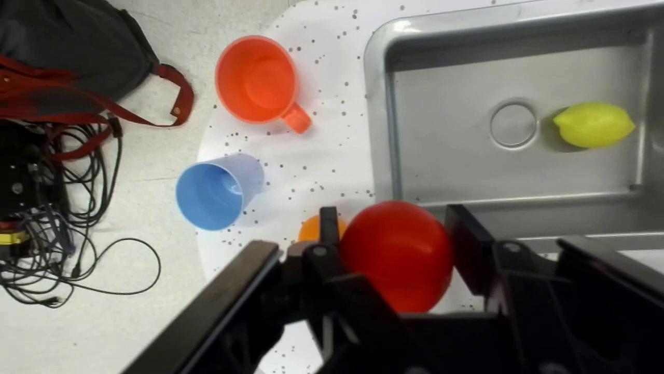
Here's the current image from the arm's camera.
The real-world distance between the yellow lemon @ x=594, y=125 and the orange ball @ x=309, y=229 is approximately 232 millimeters.
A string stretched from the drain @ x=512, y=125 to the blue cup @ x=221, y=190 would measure 252 millimeters.
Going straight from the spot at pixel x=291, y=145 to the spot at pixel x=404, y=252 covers 185 millimeters.
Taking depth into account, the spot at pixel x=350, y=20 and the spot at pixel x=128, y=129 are 821 millimeters apart.
